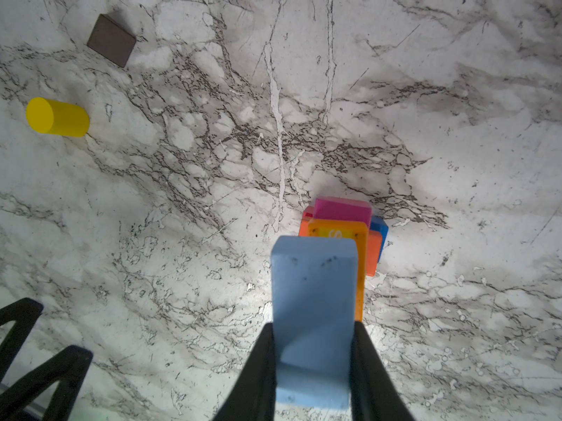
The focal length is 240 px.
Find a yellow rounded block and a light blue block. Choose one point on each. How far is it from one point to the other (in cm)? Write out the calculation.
Yellow rounded block: pixel (54, 117), depth ≈ 21.2 cm
Light blue block: pixel (314, 264), depth ≈ 7.9 cm
Offset in the image plane ≈ 25.2 cm
Depth offset = 21.2 - 7.9 = 13.3 cm
Straight-line distance = √(offset in the image plane² + depth offset²) = √(25.2² + 13.3²) = 28.5 cm
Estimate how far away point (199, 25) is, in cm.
21.4
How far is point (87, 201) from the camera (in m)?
0.252
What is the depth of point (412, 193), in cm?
20.4
